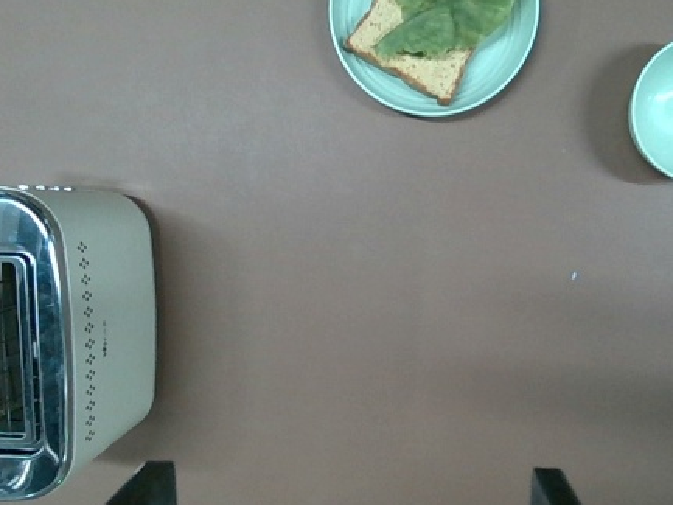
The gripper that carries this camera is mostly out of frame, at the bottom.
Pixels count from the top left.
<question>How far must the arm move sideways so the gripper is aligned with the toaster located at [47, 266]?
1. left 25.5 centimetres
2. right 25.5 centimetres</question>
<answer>1</answer>
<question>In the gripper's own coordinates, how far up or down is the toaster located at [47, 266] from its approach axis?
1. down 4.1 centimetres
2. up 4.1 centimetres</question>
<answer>2</answer>
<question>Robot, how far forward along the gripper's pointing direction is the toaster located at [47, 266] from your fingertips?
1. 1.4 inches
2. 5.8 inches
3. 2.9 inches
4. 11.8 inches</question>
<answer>4</answer>
